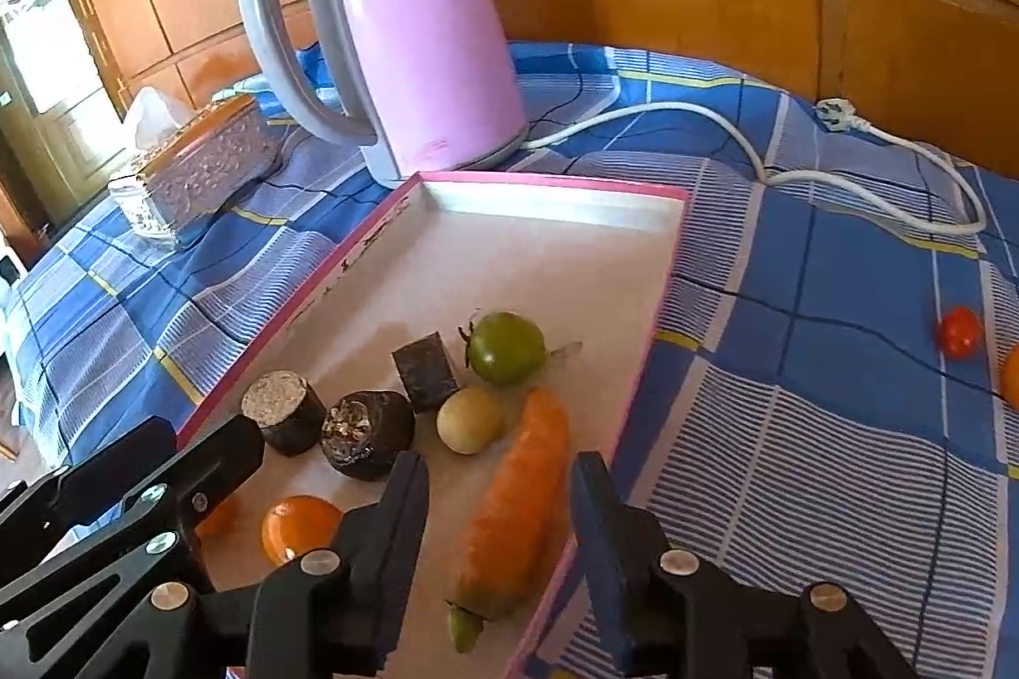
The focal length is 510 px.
Q: The green fruit at 507,346 stays where it is. Does the blue checked cloth at 801,432 need to be moved left or right to reach it?
A: left
Q: Which way, up or down in the image, would the green fruit at 507,346 have to slide to end up at the carrot?
A: down
Q: Which direction, right or left, gets the blue checked cloth at 801,432 over to the orange fruit at 299,523?
A: left
Q: quick one: in the image, would the carrot go down or up to get to the blue checked cloth at 801,432?
A: up
